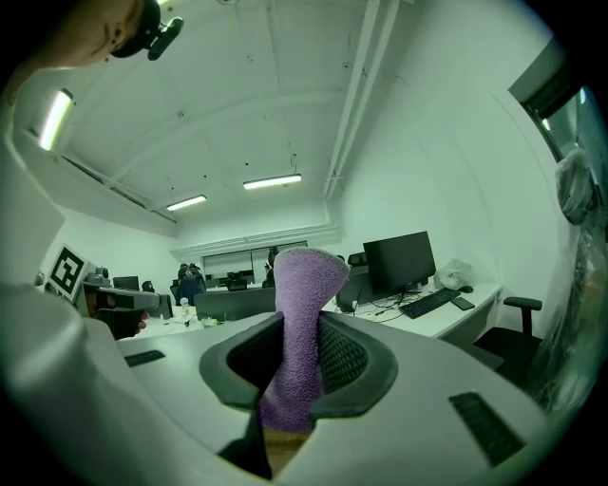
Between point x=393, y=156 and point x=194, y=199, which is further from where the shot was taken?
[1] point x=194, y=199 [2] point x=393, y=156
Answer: 1
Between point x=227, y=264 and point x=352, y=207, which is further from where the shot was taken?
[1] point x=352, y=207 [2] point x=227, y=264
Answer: 2
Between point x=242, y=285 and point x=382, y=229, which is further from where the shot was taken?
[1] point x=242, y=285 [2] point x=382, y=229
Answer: 1
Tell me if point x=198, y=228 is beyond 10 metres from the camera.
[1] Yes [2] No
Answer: 2
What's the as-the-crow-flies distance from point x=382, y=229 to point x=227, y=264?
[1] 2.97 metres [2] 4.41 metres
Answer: 2
